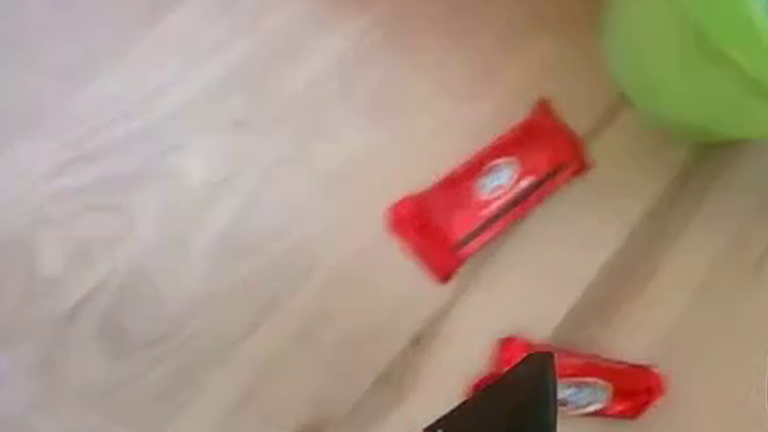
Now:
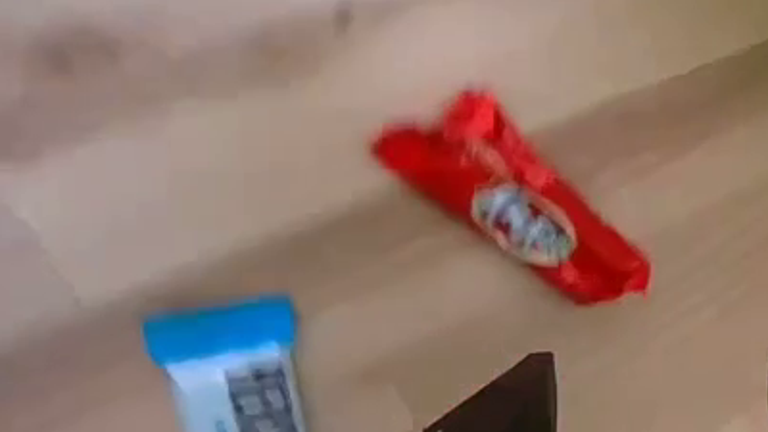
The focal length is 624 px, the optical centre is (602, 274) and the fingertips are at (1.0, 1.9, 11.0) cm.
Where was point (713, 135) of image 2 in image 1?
[658, 268]
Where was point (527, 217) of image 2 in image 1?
[575, 391]
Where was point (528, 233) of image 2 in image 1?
[580, 398]
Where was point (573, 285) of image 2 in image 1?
[622, 410]
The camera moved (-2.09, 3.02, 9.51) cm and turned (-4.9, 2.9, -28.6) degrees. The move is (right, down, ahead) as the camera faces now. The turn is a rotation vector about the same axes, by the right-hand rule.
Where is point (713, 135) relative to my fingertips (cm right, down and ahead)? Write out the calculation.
In image 1: (658, 268)
Lens distortion: small
With the camera's turn undone = (658, 268) rotated by (4.9, -2.9, 28.6) degrees = (637, 237)
Shift in y = 237 - 135 = 102 px
Pixels from centre = 237 - 274 = -37 px
Depth = (focal length * move down - pixels from centre * move ahead) / shift = (624 * 3.02 - (-37) * 9.51) / 102 = (1884.48 - (-351.87)) / 102 = 2236.35 / 102 = 21.9 cm
Right of the camera = (x - centre x) * depth / focal length = (713 - 602) * 21.9 / 624 = 3.9 cm
Down from the camera = (y - centre y) * depth / focal length = (135 - 274) * 21.9 / 624 = -4.9 cm
Offset = (right, down, depth) - fingertips = (3.9, -4.9, 21.9) - (1.0, 1.9, 11.0) = (2.9, -6.8, 10.9) cm
Between the fingers? no
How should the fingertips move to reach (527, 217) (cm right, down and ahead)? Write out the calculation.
In image 1: (575, 391)
Lens distortion: small
With the camera's turn undone = (575, 391) rotated by (4.9, -2.9, 28.6) degrees = (505, 305)
Shift in y = 305 - 217 = 88 px
Pixels from centre = 305 - 274 = 31 px
Depth = (focal length * move down - pixels from centre * move ahead) / shift = (624 * 3.02 - 31 * 9.51) / 88 = (1884.48 - 294.81) / 88 = 1589.67 / 88 = 18.1 cm
Right of the camera = (x - centre x) * depth / focal length = (527 - 602) * 18.1 / 624 = -2.2 cm
Down from the camera = (y - centre y) * depth / focal length = (217 - 274) * 18.1 / 624 = -1.7 cm
Offset = (right, down, depth) - fingertips = (-2.2, -1.7, 18.1) - (1.0, 1.9, 11.0) = (-3.2, -3.6, 7.1) cm
Between the fingers? no
